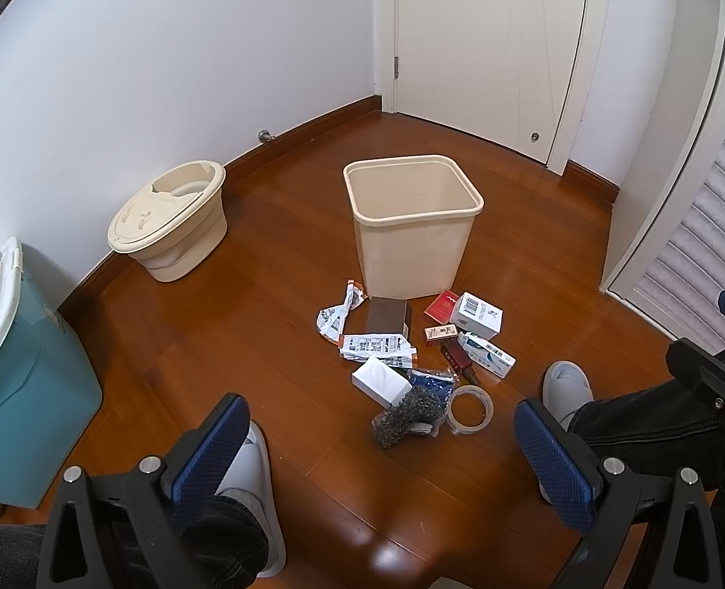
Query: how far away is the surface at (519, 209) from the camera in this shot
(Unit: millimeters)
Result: 919 millimeters, roughly.
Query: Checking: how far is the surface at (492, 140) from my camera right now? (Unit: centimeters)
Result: 126.7 centimeters, roughly.
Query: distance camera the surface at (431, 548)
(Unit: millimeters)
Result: The depth is 394 millimeters.
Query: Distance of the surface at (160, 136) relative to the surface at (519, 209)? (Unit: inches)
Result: My estimate is 46.0 inches.
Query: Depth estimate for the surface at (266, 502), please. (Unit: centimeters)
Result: The camera is 42.4 centimeters from the surface at (266, 502).
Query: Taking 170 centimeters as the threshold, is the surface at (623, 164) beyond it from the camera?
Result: no
